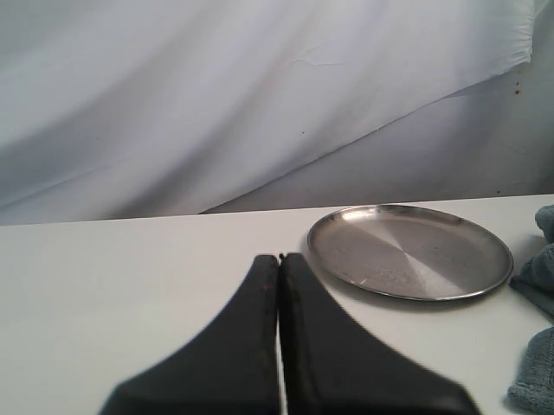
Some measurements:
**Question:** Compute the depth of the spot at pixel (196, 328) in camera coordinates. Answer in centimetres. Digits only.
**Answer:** 34.1

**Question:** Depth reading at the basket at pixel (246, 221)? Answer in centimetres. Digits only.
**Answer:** not found

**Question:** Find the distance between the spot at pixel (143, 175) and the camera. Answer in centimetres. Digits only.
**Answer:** 69.3

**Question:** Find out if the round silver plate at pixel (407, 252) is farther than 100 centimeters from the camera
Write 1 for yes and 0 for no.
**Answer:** 0

